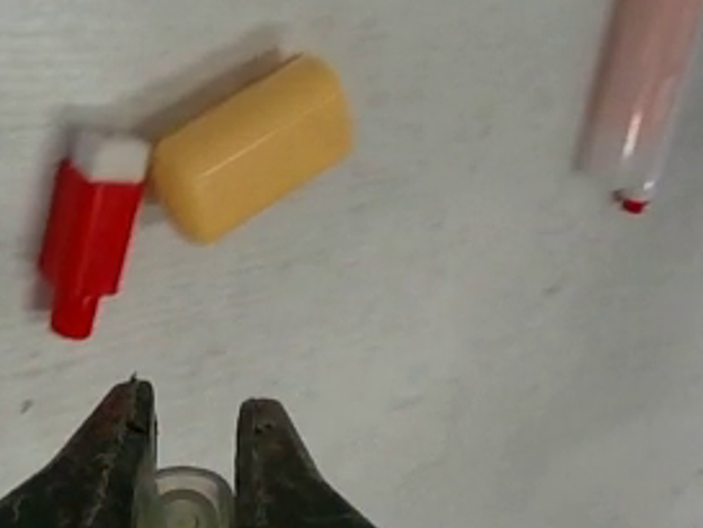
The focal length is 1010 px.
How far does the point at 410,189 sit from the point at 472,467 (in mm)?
124

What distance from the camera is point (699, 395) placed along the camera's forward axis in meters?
0.437

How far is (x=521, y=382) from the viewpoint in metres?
0.335

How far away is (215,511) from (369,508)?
7.78 inches

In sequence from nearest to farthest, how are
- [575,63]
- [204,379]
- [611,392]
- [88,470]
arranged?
[88,470] < [204,379] < [575,63] < [611,392]

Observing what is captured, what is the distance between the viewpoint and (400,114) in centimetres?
24.0

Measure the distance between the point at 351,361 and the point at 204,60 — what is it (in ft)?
0.341

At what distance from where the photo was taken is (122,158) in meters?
0.181

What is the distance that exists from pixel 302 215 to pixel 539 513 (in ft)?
0.683

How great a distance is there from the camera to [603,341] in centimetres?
35.9

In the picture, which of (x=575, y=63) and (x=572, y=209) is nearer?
(x=575, y=63)

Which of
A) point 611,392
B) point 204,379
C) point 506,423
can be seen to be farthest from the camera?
point 611,392

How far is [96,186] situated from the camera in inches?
7.08

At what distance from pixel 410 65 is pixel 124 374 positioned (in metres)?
0.095

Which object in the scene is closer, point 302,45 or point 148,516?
point 148,516

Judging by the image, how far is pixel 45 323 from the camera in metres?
0.199

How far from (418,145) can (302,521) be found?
0.165m

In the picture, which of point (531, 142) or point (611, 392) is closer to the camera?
point (531, 142)

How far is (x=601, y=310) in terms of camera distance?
1.139 ft

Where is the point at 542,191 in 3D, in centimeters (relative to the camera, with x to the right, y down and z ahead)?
(5.3, -2.0, 29.2)

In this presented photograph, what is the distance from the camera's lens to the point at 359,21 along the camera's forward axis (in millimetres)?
218

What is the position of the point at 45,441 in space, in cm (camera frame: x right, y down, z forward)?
(-6.7, 3.9, 21.3)

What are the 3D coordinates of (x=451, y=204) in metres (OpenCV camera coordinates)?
(0.026, -0.015, 0.268)
